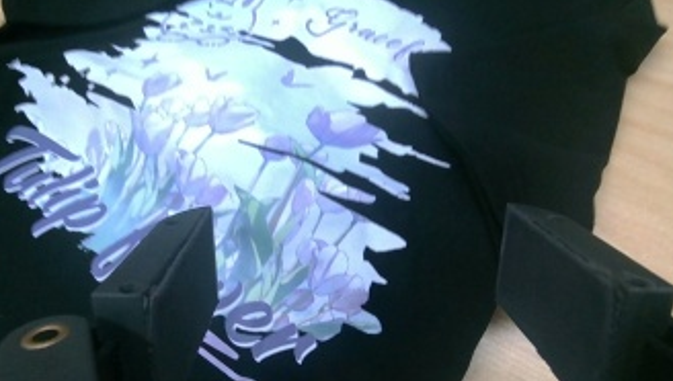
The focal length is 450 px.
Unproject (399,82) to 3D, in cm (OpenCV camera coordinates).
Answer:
(3.4, -5.8, 24.6)

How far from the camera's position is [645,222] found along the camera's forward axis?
208mm

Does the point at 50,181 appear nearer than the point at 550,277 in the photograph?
No

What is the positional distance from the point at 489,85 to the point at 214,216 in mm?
160

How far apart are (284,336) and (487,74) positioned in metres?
0.17

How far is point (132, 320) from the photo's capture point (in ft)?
0.21

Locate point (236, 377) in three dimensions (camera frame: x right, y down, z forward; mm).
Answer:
(-39, 73, 170)

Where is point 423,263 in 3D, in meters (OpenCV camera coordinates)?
(0.037, 0.031, 0.190)

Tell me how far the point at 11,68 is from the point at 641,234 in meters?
0.35

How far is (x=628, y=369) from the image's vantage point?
69 millimetres

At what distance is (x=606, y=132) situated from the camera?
22.9 centimetres

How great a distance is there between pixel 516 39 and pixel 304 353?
210 millimetres

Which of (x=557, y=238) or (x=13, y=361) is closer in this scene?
(x=13, y=361)

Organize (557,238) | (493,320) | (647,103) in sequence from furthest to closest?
1. (647,103)
2. (493,320)
3. (557,238)

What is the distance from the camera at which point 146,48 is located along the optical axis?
0.26 metres

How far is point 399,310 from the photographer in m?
0.18

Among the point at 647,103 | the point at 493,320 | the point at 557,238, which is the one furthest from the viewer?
the point at 647,103

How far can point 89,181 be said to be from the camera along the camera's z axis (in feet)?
0.70

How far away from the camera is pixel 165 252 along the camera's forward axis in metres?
0.08

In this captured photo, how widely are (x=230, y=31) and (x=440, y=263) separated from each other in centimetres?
18.2

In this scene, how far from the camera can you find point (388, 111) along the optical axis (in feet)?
0.77

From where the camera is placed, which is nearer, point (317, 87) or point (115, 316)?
point (115, 316)

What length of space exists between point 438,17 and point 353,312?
0.622ft
